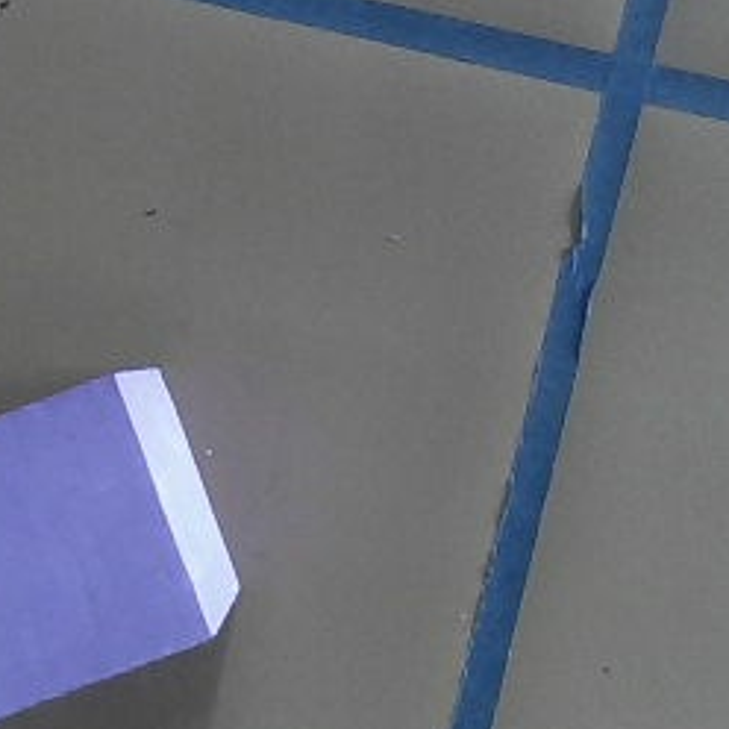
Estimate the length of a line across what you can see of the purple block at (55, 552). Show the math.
Real size: about 5.9 cm
Edge pixels: (4, 416), (103, 680)
Apparent size = sqrt((103 - 4)^2 + (680 - 416)^2) = 282 px
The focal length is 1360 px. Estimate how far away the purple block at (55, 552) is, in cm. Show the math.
Depth = focal length * real size / apparent size = 1360 * 5.9 / 282 = 28.5 cm
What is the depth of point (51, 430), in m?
0.284
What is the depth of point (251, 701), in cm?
34.6
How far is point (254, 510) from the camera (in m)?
0.345
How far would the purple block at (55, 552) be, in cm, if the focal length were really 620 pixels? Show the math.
Depth = focal length * real size / apparent size = 620 * 5.9 / 282 = 13.0 cm
